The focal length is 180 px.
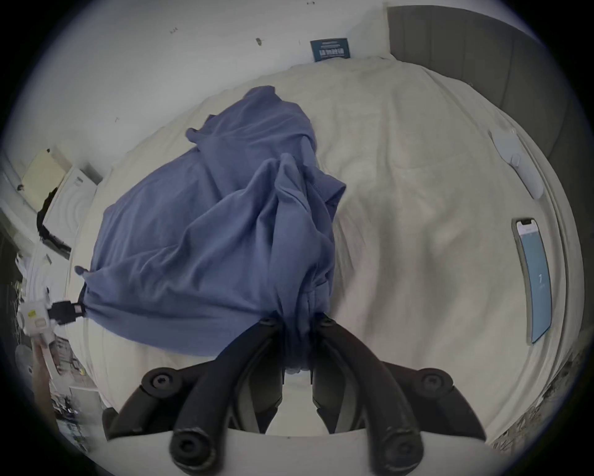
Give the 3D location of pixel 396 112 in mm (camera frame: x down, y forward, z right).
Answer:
(-189, 191, 149)

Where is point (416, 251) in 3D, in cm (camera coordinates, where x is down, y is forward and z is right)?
(1.1, 12.1, 9.7)

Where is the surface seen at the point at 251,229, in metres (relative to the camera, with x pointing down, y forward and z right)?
(-0.008, 0.160, -0.042)

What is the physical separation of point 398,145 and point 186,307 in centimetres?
29.6

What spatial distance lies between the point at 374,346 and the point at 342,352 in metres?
0.06

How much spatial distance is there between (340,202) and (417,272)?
9.0 cm

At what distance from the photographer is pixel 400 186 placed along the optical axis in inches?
5.77

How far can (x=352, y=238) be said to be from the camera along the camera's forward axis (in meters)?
0.14

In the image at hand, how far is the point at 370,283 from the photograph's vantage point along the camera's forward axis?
12.2 cm

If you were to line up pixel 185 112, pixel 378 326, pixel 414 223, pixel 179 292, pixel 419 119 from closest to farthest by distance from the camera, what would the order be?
pixel 378 326
pixel 414 223
pixel 179 292
pixel 419 119
pixel 185 112

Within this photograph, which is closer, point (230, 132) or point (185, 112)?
point (230, 132)

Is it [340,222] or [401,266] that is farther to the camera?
[340,222]

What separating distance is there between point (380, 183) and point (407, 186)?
0.03m

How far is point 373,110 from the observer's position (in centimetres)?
20.2

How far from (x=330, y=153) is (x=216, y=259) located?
0.547ft

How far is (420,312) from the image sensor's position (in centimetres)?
10.3

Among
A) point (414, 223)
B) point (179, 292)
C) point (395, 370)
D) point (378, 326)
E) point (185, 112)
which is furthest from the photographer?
point (185, 112)

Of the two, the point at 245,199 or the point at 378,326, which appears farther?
the point at 245,199

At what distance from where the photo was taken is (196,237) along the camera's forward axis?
170 mm

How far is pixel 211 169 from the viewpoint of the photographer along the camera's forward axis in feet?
0.67

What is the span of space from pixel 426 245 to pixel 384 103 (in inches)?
9.42

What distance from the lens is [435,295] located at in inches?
4.08

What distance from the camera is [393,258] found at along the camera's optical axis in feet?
0.41
